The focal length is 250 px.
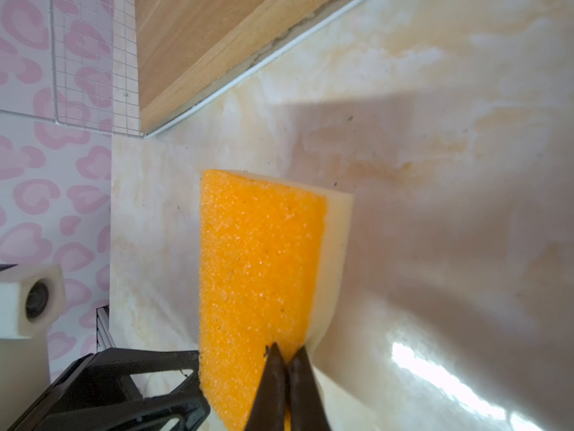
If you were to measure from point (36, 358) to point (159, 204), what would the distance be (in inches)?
6.44

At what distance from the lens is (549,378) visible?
81 millimetres

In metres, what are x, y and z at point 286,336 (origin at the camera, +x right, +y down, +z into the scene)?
(0.000, 0.038, 0.087)

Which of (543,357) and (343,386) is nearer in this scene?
(543,357)

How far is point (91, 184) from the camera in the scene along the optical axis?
48.0 cm

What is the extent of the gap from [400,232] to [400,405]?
0.234 ft

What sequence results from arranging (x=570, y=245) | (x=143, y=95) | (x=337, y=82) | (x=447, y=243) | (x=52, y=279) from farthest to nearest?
(x=143, y=95) > (x=52, y=279) > (x=337, y=82) > (x=447, y=243) > (x=570, y=245)

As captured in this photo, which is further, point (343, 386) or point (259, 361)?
point (343, 386)

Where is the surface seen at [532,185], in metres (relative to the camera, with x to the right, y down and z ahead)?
(0.078, -0.009, 0.081)

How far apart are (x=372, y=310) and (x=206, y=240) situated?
0.084 metres

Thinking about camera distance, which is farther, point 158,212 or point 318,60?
point 158,212

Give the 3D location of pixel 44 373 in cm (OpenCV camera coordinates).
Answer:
(-15.0, 9.1, 15.6)

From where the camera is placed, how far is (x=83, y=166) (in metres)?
0.464

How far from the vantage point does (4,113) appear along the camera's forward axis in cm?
37.4

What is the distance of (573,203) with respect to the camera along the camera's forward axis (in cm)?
7.5

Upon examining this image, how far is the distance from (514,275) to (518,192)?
0.026m

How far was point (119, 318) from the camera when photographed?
42.4cm

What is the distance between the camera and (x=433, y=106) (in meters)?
0.098

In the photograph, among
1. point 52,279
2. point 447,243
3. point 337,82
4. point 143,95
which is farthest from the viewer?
point 143,95

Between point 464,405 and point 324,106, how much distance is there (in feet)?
0.439

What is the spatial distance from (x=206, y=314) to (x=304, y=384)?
6.9 centimetres

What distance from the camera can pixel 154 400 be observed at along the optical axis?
0.135 meters

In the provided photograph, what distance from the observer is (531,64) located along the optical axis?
80mm
